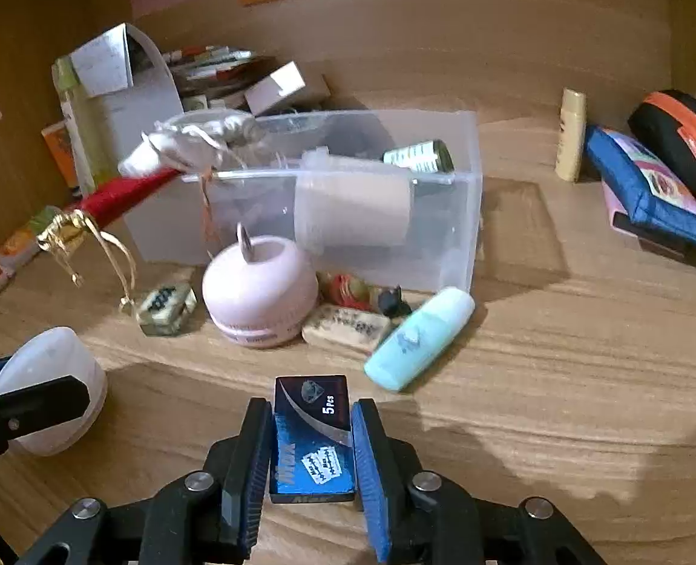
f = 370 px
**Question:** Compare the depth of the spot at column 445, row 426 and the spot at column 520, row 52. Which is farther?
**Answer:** spot at column 520, row 52

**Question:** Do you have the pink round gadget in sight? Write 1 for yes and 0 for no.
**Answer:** 1

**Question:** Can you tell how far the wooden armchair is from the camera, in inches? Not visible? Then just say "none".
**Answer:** none

